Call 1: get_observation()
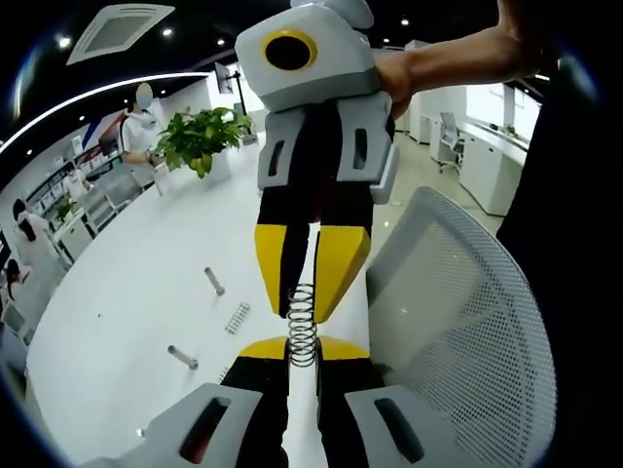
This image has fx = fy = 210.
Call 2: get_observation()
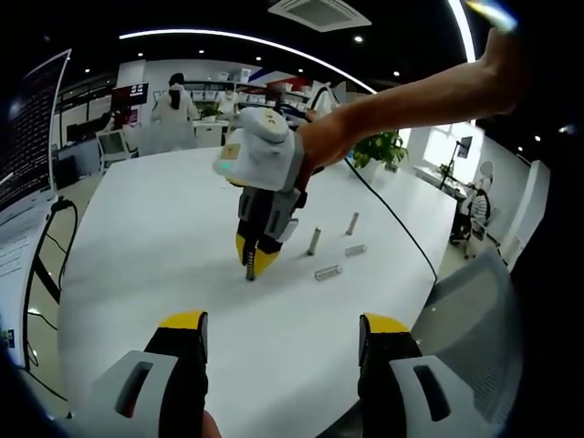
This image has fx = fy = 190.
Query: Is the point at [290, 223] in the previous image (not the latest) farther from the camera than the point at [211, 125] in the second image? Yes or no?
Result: no
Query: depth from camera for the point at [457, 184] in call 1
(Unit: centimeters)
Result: about 215.2 cm
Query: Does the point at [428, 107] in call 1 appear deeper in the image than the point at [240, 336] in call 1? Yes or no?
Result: yes
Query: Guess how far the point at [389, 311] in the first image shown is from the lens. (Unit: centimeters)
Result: about 28.0 cm
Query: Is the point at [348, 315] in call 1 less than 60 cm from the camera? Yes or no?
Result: yes
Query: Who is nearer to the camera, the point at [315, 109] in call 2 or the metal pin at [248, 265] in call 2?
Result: the metal pin at [248, 265] in call 2
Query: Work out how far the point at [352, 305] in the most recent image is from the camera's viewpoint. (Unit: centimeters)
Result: about 27.4 cm
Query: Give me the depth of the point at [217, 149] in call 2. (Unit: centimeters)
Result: about 98.9 cm
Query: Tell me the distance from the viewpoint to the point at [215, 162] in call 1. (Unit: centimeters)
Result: about 69.2 cm
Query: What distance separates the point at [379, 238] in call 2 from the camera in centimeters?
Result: about 45.6 cm
